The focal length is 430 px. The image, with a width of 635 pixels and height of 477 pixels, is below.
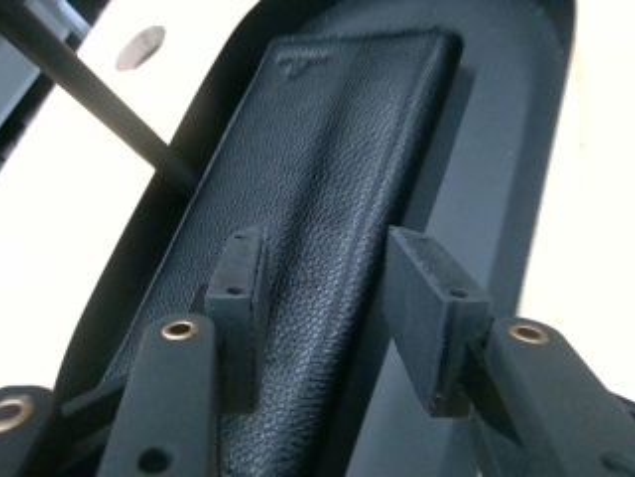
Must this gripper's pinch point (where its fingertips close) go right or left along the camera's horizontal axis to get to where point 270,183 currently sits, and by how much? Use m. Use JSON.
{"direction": "left", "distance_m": 0.021}

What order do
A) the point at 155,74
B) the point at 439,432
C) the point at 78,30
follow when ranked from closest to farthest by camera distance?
the point at 439,432, the point at 155,74, the point at 78,30

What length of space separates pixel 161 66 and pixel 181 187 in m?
0.152

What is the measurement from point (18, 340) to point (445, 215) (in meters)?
0.229

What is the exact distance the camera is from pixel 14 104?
1305mm

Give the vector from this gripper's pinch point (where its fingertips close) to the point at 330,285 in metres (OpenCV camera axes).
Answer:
(0.003, 0.008, 0.033)

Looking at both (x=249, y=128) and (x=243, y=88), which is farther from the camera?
(x=243, y=88)

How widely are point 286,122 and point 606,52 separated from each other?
0.129 metres

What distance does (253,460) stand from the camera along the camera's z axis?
13.0cm

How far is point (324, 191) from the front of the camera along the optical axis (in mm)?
165

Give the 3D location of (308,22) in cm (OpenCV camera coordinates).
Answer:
(-0.5, -12.1, 24.2)

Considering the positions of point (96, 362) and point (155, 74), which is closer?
point (96, 362)

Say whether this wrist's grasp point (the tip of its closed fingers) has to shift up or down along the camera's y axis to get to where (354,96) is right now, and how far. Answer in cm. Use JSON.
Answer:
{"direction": "up", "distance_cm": 6.7}

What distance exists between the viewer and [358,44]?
19.6 cm

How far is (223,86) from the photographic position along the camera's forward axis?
220 millimetres

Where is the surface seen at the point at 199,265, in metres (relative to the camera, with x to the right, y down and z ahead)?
(-0.048, 0.011, 0.171)

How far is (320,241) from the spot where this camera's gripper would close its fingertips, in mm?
43

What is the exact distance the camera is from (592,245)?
0.479 feet

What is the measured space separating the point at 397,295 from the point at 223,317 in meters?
0.040

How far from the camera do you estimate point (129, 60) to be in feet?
1.049

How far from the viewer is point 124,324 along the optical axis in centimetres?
18.0

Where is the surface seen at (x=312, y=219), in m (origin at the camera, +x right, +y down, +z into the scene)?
(-0.002, -0.007, 0.161)

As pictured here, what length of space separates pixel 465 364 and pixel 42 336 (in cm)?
22.5

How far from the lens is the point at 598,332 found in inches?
5.29

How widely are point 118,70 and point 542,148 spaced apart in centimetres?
29.9

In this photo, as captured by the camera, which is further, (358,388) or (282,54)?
(282,54)

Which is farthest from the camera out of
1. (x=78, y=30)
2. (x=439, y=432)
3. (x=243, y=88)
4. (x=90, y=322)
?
(x=78, y=30)
